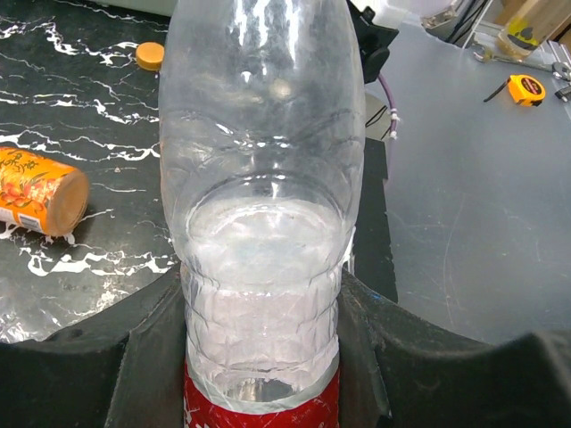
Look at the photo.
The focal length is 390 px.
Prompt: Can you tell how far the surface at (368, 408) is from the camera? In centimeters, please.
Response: roughly 7.8 centimeters

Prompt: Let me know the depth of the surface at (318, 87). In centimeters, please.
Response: roughly 9.1 centimeters

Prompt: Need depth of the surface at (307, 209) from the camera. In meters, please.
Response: roughly 0.090 meters

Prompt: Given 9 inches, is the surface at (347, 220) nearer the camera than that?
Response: yes

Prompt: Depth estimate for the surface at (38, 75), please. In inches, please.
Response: roughly 17.1 inches

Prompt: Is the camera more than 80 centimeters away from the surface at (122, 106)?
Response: no

